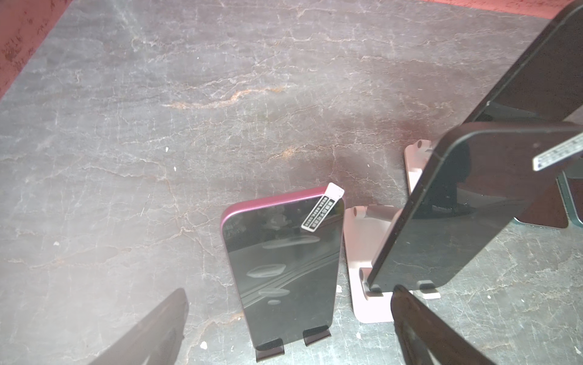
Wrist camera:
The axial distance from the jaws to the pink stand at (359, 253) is 10.9 centimetres.
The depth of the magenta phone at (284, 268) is 13.2 centimetres.
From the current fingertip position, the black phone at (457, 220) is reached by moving 10.4 centimetres right, 1.1 centimetres up and 3.9 centimetres forward.
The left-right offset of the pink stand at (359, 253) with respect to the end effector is 8.0 centimetres right.
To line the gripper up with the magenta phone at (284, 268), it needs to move 0.2 centimetres left.
